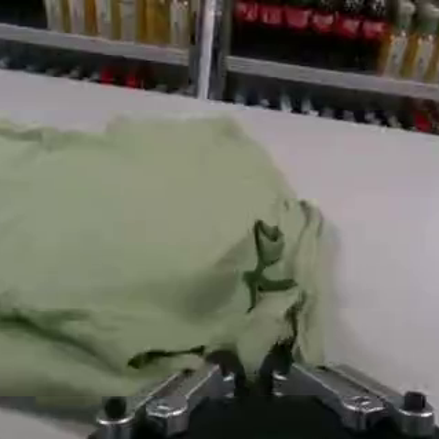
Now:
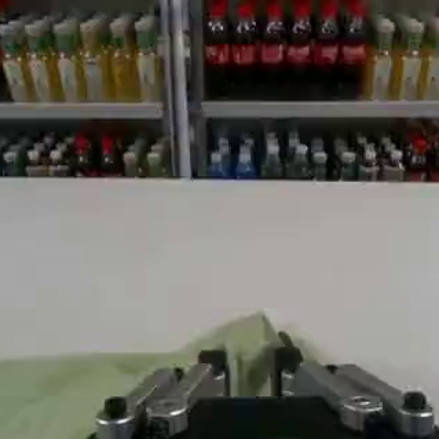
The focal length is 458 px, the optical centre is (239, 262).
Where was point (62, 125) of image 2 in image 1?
[90, 59]
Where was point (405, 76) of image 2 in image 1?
[418, 57]
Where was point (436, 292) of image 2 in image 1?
[409, 200]
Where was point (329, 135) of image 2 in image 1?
[340, 106]
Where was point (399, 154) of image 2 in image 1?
hidden
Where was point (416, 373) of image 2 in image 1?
[382, 240]
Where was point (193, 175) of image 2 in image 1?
hidden
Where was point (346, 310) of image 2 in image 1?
[335, 199]
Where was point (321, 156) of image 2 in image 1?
hidden
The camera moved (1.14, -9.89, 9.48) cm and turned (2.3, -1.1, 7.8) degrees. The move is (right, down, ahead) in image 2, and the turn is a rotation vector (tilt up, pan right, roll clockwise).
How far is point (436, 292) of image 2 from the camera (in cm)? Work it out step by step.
Same point in image 1: (409, 200)
Lens distortion: small
Corrected for the turn = (409, 200) rotated by (-2.3, 1.1, -7.8) degrees = (409, 195)
Shift in y = 195 - 292 = -97 px
Pixels from centre = 195 - 262 = -67 px
Depth = (focal length * move down - pixels from centre * move ahead) / shift = (458 * (-9.89) - (-67) * 9.48) / (-97) = (-4529.62 - (-635.16)) / (-97) = -3894.46 / (-97) = 40.1 cm
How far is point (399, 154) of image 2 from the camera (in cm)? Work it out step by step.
Same point in image 1: hidden, so can't triangulate
Depth ~ 130.2 cm
